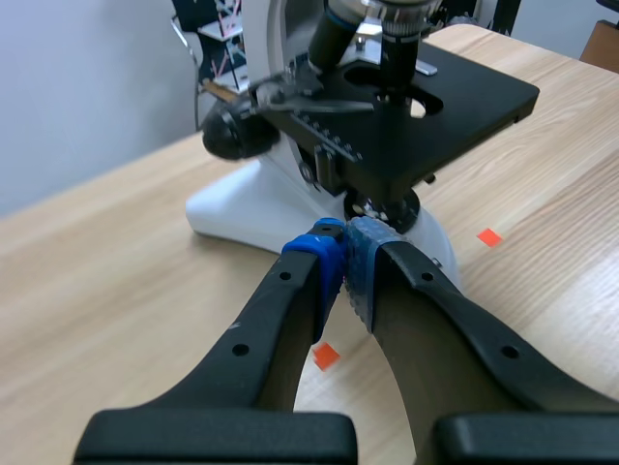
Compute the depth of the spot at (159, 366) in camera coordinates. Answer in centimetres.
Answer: I'd say 33.2 cm.
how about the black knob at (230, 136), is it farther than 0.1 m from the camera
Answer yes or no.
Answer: Yes
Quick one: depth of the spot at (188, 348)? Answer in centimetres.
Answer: 34.1 cm or so.
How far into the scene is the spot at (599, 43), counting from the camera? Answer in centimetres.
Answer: Roughly 107.0 cm.
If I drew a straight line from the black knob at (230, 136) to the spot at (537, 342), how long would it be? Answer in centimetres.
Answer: Straight line: 31.2 cm.
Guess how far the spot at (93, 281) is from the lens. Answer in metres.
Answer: That's 0.397 m.
